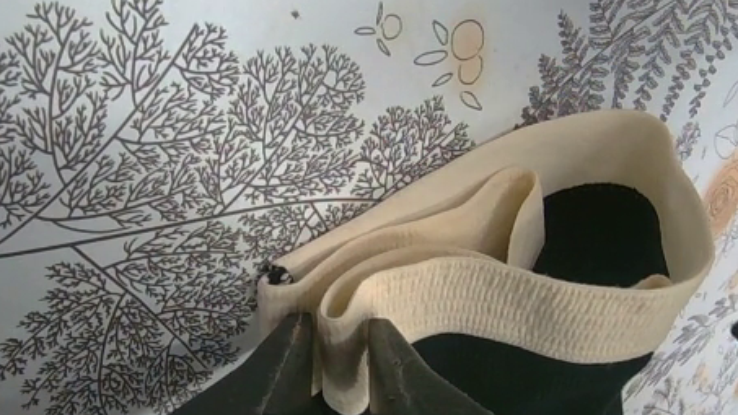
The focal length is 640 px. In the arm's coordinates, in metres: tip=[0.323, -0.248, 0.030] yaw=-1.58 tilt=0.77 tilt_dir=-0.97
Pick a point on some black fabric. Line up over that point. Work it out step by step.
Black fabric: at (601, 227)
Spot straight below the gripper: (338, 330)
Error right in the image: about 0.091 m
Error up in the image: about 0.004 m
Image right, in the arm's axes = (cos(yaw), sin(yaw)) = (cos(-1.58), sin(-1.58)) = (-0.009, -1.000)
Image up, in the arm's axes = (-sin(yaw), cos(yaw)) = (1.000, -0.009)
Move = error right * image right + error up * image up = 0.091 * (-0.009, -1.000) + 0.004 * (1.000, -0.009) = (0.003, -0.091) m
Target = tip + move = (0.323, -0.248) + (0.003, -0.091) = (0.326, -0.339) m
Length of the move = sqrt(0.003^2 + (-0.091)^2) = 0.091 m
Lined up before moving (within 0.02 m)? 0.091 >= 0.02, so no
